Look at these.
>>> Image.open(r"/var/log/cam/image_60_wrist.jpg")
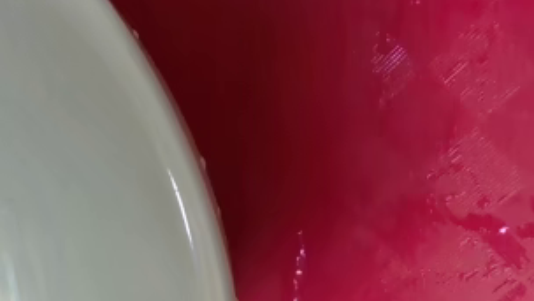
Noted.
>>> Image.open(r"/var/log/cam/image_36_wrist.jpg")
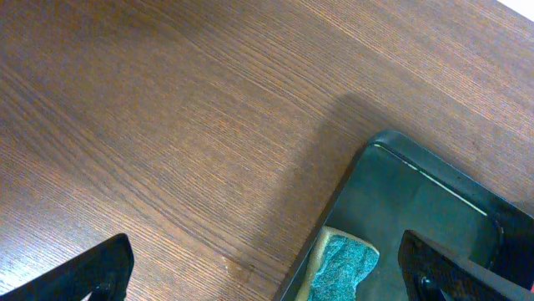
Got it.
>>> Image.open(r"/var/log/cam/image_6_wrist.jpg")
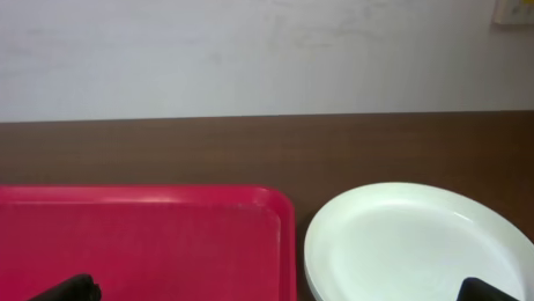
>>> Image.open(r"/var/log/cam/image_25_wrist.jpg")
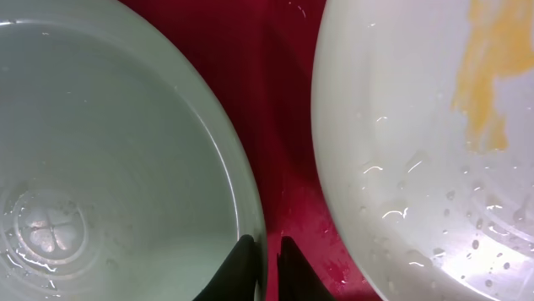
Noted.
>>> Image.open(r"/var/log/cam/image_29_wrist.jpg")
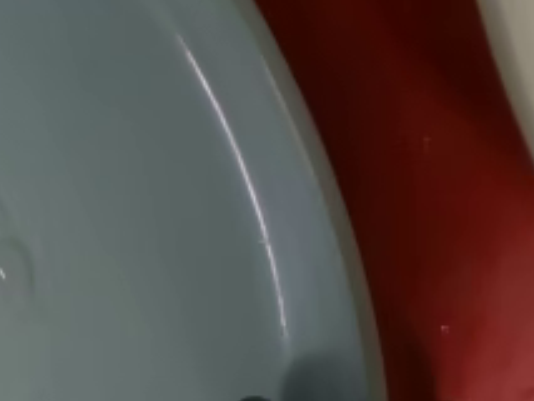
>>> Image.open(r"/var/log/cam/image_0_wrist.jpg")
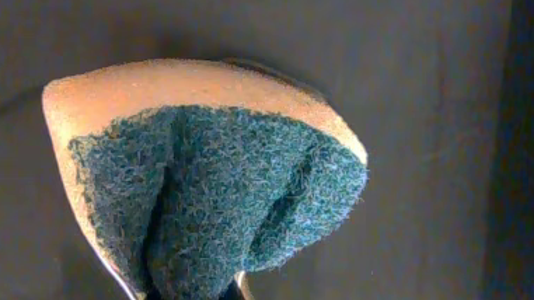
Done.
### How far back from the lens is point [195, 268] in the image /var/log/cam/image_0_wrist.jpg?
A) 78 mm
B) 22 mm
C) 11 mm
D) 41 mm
A) 78 mm

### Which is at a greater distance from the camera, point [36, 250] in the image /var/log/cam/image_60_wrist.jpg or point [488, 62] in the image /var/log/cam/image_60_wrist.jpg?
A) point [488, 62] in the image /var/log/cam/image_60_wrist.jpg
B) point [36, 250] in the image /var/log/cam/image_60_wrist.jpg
B) point [36, 250] in the image /var/log/cam/image_60_wrist.jpg

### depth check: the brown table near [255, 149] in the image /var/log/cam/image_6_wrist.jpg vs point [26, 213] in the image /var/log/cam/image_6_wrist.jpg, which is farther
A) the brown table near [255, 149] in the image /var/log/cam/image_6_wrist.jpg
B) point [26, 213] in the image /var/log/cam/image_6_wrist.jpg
A) the brown table near [255, 149] in the image /var/log/cam/image_6_wrist.jpg

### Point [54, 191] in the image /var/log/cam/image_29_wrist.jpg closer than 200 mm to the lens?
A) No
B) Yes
B) Yes

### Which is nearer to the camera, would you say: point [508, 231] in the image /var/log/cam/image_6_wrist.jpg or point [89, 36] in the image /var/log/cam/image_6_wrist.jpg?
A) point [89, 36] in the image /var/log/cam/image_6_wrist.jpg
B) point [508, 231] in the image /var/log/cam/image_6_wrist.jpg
B) point [508, 231] in the image /var/log/cam/image_6_wrist.jpg

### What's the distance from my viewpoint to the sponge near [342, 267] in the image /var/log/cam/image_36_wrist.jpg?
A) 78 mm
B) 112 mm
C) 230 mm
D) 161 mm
C) 230 mm

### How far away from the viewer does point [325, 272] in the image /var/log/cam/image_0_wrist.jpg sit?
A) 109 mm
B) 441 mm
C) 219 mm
A) 109 mm

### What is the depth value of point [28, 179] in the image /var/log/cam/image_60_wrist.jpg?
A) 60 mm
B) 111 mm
B) 111 mm

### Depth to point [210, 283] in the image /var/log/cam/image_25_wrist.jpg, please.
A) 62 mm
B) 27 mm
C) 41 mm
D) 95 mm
A) 62 mm

